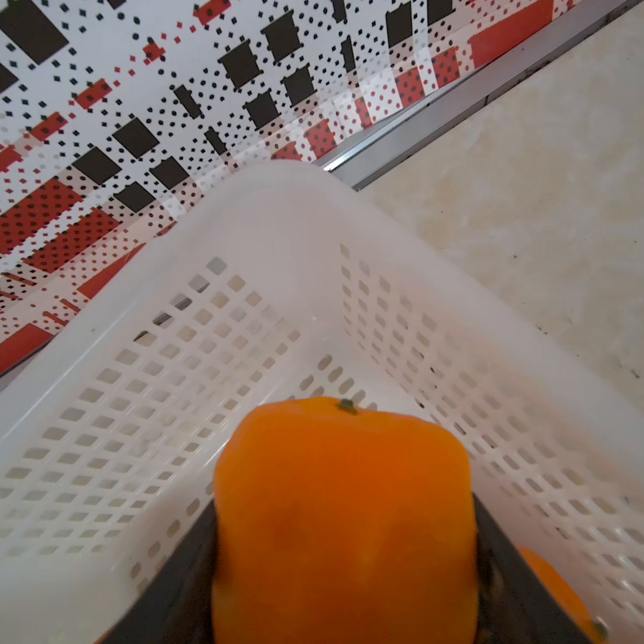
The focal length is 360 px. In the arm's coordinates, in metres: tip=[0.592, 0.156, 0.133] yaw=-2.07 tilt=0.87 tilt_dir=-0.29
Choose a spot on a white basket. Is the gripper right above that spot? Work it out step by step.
White basket: pixel (288, 296)
Spot straight below the gripper: (381, 498)
Error right in the picture ≈ -0.041 m
Error up in the picture ≈ 0.097 m
Picture right, in the arm's axes = (cos(yaw), sin(yaw)) = (cos(-2.07), sin(-2.07)) = (-0.479, -0.878)
Picture up, in the arm's axes = (-sin(yaw), cos(yaw)) = (0.878, -0.479)
Move = error right × picture right + error up × picture up = -0.041 × (-0.479, -0.878) + 0.097 × (0.878, -0.479) = (0.105, -0.010) m
Target = tip + move = (0.592, 0.156) + (0.105, -0.010) = (0.697, 0.146) m
Length of the move = √(0.105² + (-0.010)²) = 0.105 m
Lined up (within 0.02 m)? 0.105 ≥ 0.02, so no
